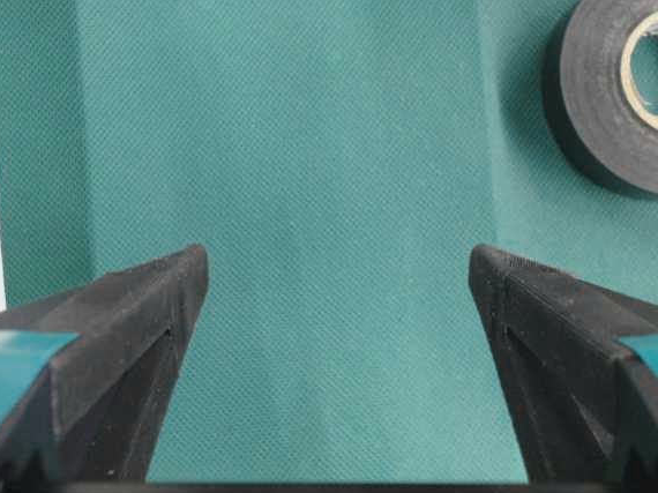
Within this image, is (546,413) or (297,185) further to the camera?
(297,185)

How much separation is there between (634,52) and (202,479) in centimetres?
18.1

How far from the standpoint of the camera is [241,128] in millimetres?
216

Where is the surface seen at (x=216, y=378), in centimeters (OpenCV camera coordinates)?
(-3.3, 3.8, 21.4)

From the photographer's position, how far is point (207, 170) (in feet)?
0.706

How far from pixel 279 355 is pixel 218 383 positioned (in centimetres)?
2.0

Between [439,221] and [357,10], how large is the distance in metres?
0.068

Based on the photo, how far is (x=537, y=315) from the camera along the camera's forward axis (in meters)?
0.117

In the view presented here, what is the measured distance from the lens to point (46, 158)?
21.2 centimetres

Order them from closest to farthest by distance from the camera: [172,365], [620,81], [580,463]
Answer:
[580,463] < [172,365] < [620,81]

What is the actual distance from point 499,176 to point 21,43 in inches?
5.77

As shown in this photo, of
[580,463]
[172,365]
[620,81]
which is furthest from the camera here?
[620,81]

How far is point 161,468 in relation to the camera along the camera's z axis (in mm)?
211

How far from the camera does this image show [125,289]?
130 millimetres

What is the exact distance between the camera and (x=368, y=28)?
219 mm

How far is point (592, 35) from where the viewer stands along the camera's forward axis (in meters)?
0.204

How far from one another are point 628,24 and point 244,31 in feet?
0.359

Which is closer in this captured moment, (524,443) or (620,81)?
(524,443)

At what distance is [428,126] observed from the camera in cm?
21.9

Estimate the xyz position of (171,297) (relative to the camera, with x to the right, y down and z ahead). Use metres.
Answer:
(-0.031, 0.010, 0.144)

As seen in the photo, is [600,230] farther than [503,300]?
Yes

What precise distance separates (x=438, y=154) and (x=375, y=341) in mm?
59

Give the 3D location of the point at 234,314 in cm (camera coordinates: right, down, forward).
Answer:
(-2.7, 2.0, 21.5)
